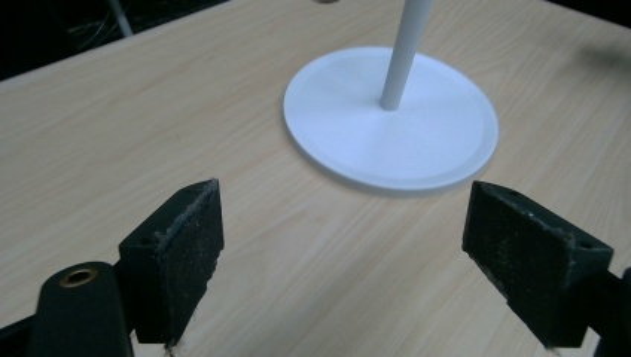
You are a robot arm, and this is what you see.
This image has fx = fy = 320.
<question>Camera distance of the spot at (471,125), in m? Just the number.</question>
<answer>0.31</answer>
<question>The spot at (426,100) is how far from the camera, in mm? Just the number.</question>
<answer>332</answer>
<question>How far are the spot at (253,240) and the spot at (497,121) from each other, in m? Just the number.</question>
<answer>0.27</answer>
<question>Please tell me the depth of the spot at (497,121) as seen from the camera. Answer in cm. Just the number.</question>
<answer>33</answer>
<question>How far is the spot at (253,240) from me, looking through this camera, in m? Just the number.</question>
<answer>0.24</answer>
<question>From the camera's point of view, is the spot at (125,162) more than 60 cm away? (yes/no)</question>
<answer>no</answer>
